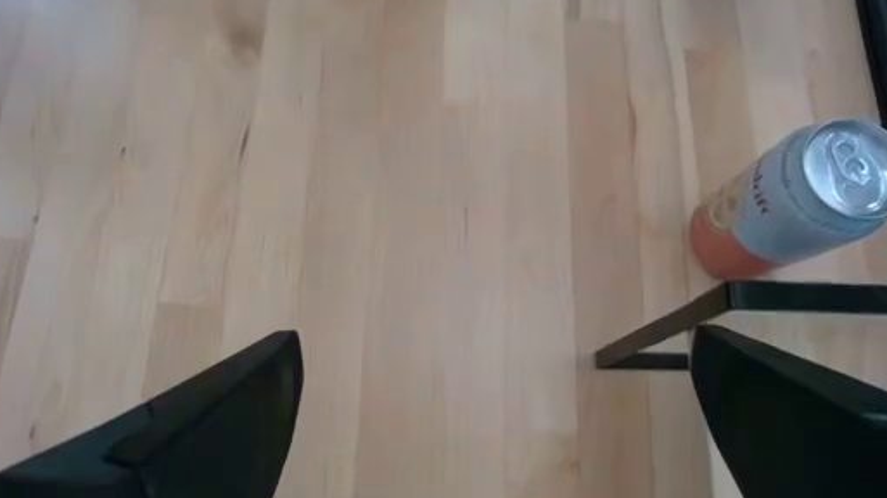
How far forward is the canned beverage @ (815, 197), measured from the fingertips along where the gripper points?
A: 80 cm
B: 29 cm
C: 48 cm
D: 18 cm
D
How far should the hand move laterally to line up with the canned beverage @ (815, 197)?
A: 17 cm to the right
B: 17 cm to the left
A
